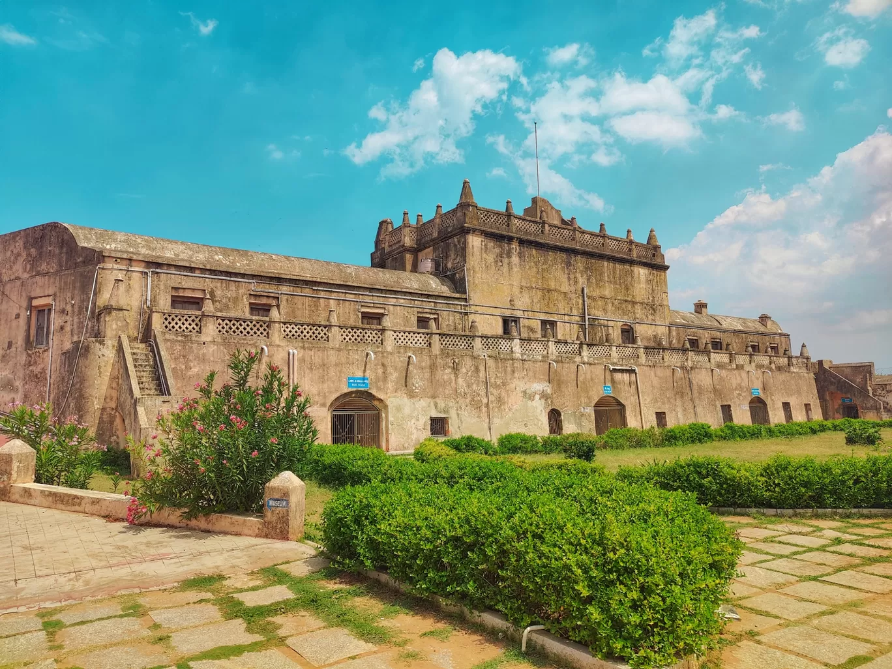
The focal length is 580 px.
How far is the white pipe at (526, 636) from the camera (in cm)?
444.5
